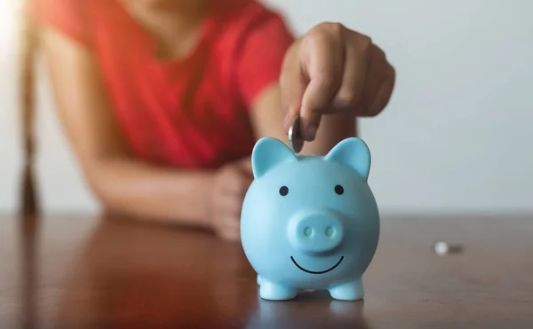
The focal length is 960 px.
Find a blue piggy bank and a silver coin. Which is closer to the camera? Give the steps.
Blue piggy bank: pixel (310, 219), depth ≈ 58.8 cm
Silver coin: pixel (296, 136), depth ≈ 66.4 cm
Compare the depths: 58.8 < 66.4
Answer: blue piggy bank
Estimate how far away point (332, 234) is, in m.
0.591
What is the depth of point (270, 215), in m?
0.601
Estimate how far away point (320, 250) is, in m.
0.592
